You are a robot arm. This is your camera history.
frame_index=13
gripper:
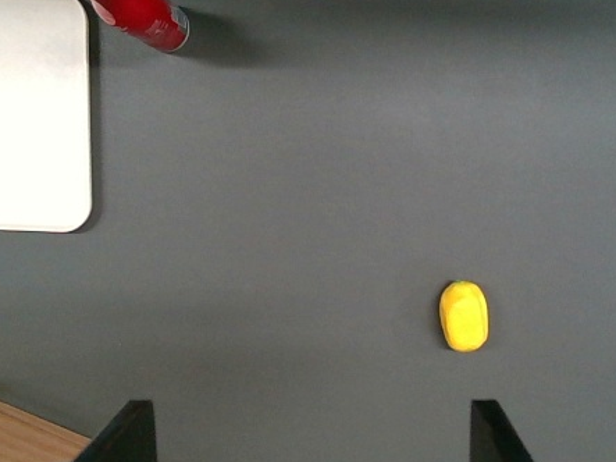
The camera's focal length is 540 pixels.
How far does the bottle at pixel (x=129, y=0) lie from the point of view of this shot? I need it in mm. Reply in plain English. It's roughly 462 mm from the lens.
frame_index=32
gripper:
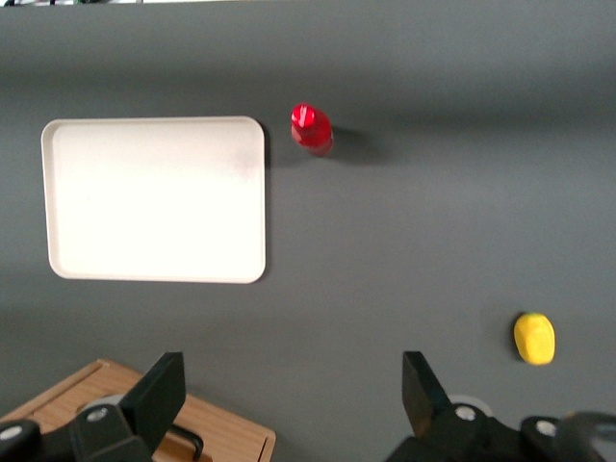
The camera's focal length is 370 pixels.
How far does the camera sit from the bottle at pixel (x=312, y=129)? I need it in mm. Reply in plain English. Maybe 421 mm.
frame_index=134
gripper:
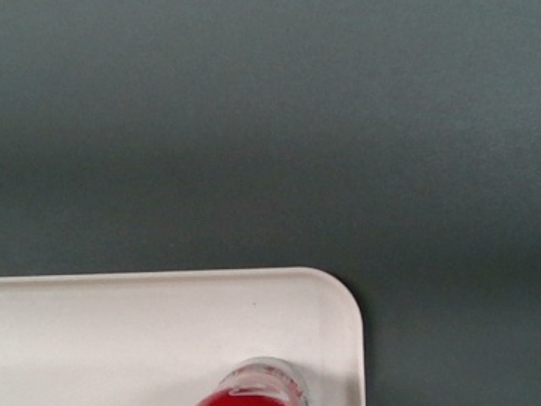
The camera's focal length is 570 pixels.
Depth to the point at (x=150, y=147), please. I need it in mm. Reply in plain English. It's roughly 346 mm from the lens.
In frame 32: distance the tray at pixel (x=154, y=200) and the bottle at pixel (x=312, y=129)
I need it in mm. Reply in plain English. My estimate is 333 mm.
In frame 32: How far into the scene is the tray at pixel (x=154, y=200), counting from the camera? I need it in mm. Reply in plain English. The tray at pixel (x=154, y=200) sits about 615 mm away.
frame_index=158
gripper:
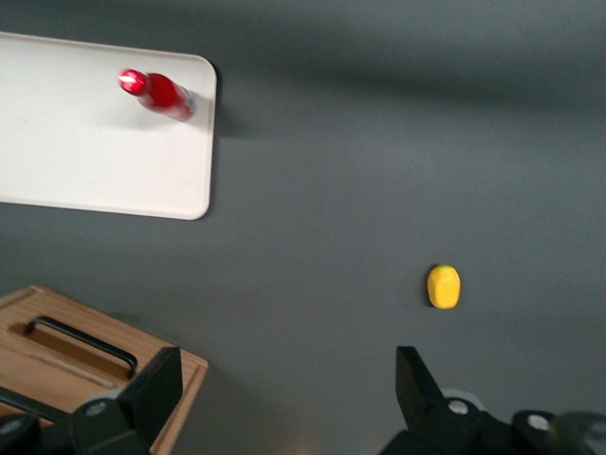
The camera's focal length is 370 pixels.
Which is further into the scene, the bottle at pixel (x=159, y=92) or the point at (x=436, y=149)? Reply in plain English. I'd go with the point at (x=436, y=149).
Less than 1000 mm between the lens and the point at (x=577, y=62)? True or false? true
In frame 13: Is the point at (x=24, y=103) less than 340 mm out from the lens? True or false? false
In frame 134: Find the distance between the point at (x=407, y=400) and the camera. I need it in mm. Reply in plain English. About 316 mm.
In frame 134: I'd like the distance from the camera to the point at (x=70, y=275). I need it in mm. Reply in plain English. Roughly 335 mm from the viewpoint.
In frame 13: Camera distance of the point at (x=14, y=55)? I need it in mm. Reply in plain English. About 610 mm from the camera.
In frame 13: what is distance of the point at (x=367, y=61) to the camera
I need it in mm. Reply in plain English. Around 582 mm.
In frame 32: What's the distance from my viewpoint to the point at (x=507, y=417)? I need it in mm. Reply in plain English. I'd say 607 mm.
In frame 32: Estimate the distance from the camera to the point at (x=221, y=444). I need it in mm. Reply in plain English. About 561 mm from the camera.
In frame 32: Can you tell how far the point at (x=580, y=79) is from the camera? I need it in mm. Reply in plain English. About 548 mm from the camera.
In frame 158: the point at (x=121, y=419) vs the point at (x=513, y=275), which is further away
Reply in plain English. The point at (x=513, y=275) is the more distant one.
